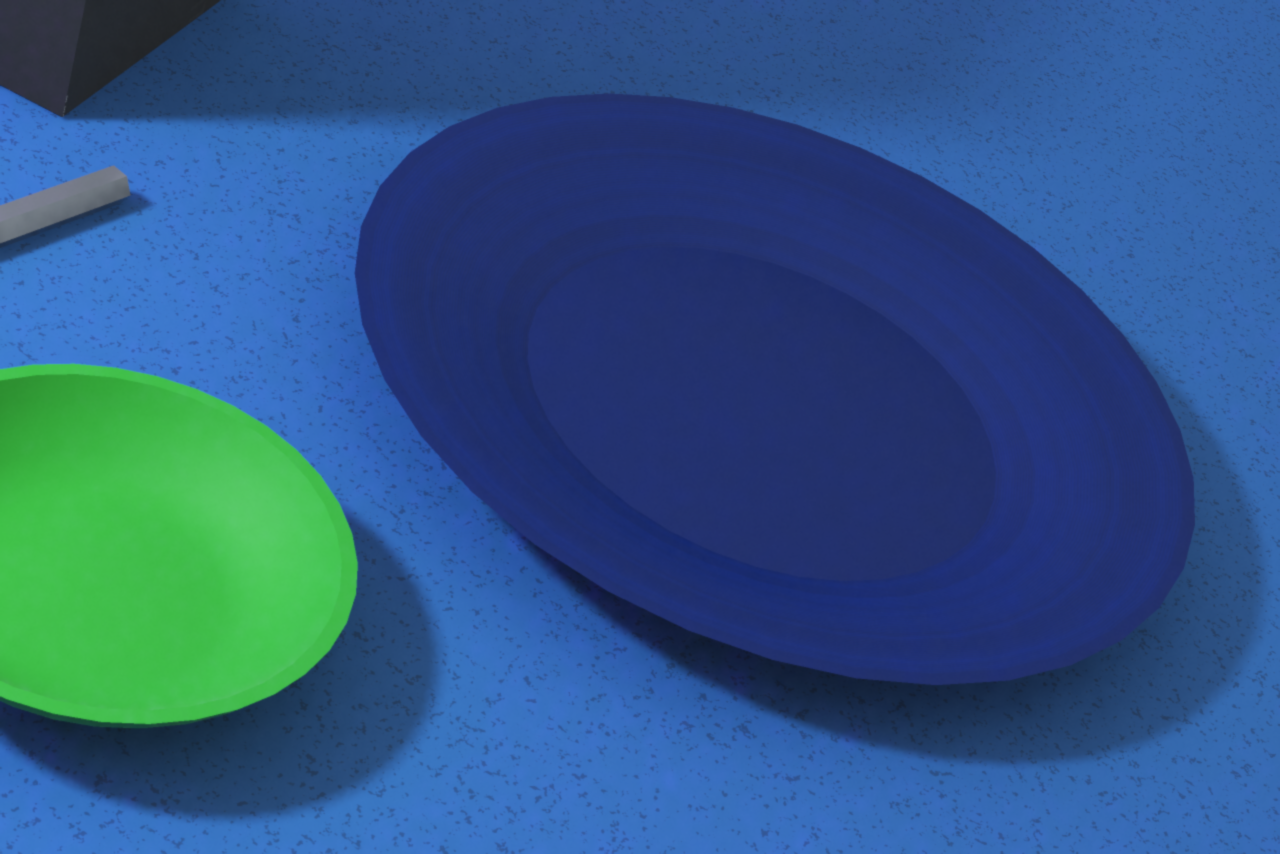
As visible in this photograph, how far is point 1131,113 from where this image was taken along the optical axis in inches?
28.80

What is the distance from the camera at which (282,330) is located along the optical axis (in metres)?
0.54

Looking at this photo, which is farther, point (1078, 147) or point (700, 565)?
point (1078, 147)

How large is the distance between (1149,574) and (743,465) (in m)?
0.09

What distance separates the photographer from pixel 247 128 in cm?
58.8

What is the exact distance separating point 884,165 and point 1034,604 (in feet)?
0.49

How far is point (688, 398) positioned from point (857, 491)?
0.04m

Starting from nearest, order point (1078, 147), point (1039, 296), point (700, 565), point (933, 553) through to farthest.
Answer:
point (700, 565) < point (933, 553) < point (1039, 296) < point (1078, 147)

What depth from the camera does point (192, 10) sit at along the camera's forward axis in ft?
2.00

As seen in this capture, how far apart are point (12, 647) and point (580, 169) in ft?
0.69

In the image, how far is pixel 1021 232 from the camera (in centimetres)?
66.1

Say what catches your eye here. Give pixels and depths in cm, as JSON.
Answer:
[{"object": "bowl", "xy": [157, 551], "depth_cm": 46.9}]

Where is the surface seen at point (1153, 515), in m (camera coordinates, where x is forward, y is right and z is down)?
(0.554, 0.114, 0.020)

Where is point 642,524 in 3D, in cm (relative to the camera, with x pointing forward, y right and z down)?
(51.4, 0.1, 2.0)

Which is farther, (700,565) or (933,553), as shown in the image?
(933,553)

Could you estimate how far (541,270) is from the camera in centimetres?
57.1

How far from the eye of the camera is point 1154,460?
1.871ft

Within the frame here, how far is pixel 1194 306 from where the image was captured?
25.99 inches
